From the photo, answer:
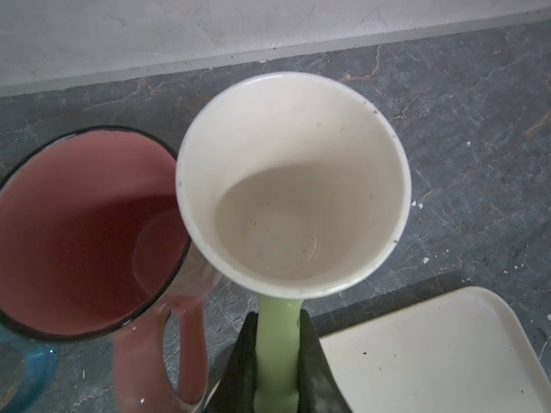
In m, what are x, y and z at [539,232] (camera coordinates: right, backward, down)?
(0.279, -0.242, 0.025)

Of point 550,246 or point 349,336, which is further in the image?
point 550,246

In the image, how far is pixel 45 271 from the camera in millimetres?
112

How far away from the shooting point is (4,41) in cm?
23.0

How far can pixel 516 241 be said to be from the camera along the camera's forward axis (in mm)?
237

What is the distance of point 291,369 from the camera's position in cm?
6.6

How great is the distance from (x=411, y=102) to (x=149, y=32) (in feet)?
1.048

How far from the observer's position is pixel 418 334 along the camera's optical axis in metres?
0.202

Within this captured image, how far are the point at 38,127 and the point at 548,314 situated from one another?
0.529m

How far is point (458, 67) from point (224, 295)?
399mm

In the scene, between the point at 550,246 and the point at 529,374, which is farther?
the point at 550,246

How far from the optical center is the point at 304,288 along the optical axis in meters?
0.064

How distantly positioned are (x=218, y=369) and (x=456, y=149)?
324mm

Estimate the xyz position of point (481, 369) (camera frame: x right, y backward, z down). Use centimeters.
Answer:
(17.3, -19.8, 12.8)

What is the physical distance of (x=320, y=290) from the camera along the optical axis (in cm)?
6.4

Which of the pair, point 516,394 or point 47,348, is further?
point 516,394

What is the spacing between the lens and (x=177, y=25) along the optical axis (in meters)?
0.256
